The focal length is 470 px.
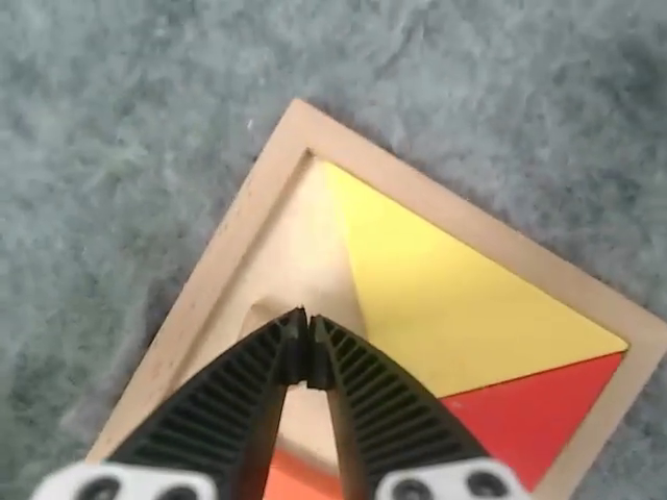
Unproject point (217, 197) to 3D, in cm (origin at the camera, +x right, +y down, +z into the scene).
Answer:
(-3.0, -1.3, 12.9)

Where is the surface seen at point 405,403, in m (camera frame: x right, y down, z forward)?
(0.015, 0.031, 0.093)

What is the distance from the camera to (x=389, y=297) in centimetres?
12.5

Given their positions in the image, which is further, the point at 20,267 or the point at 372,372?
the point at 20,267

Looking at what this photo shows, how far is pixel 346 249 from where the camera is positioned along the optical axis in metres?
0.126

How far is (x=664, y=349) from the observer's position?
5.04 inches

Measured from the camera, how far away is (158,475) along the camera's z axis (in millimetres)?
73

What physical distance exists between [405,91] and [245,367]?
81 mm

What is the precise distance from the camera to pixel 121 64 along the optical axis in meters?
0.126

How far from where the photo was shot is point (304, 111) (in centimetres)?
12.0

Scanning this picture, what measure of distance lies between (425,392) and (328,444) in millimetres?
52

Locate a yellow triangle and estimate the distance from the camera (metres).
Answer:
(448,302), 0.126 metres

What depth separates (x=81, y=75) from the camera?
0.413 ft

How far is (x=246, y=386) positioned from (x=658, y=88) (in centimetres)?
13.0

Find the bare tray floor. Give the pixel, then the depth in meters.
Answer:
[303,261], 0.128 meters

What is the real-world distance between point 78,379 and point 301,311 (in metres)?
0.068

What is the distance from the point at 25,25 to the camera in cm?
12.5
